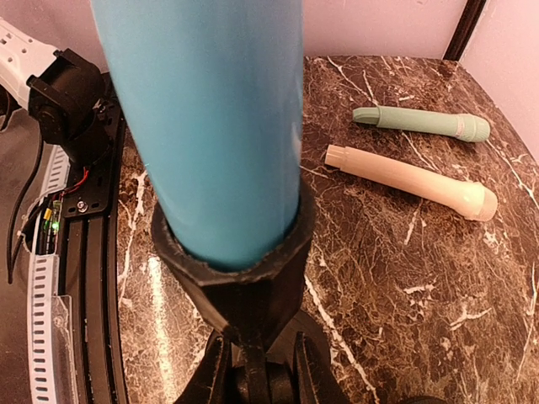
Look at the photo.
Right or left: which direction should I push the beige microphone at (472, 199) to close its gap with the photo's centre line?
left

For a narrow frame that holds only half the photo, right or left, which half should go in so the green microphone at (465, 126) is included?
right

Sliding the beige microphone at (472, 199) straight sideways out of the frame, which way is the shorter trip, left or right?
right

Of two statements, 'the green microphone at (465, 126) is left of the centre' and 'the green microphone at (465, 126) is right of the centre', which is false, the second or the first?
the first

